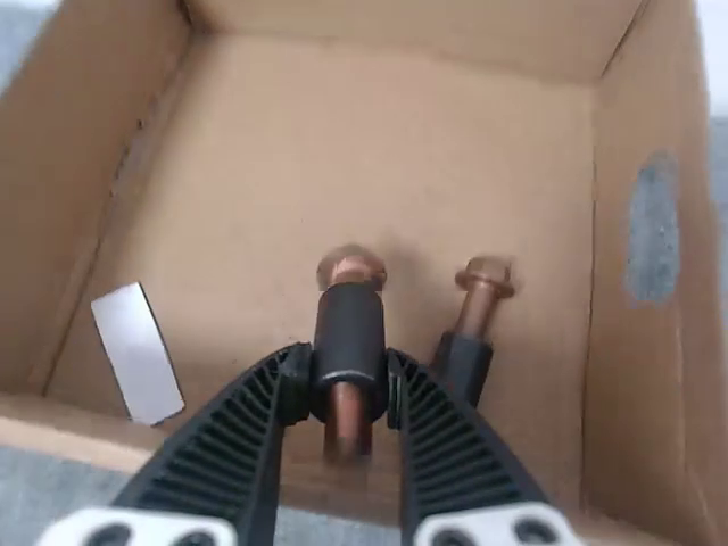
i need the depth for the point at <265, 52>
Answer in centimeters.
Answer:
22.7 cm
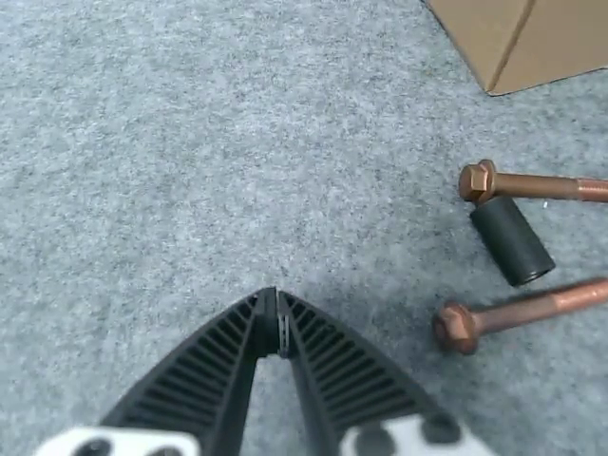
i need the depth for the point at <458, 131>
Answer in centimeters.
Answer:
21.2 cm
